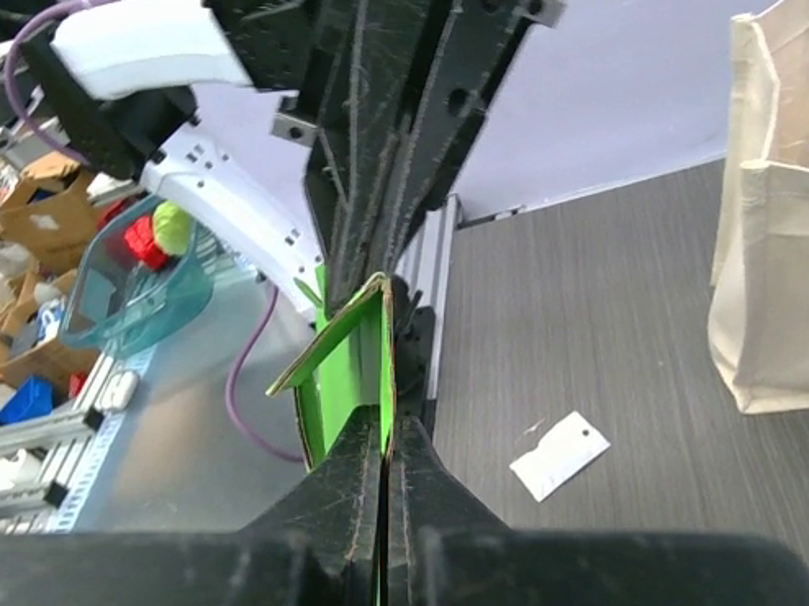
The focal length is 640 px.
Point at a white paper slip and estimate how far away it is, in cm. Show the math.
Location: (572, 443)
Opposite edges: (525, 483), (592, 428)
Size in pixels = sqrt((592 - 525)**2 + (483 - 428)**2) = 87 px
Physical size ~ 7.5 cm
Distance = focal length * physical size / size in pixels = 640 * 7.5 / 87 = 55.2 cm
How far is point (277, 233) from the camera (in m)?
0.55
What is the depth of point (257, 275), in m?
0.96
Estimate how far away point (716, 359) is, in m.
0.53
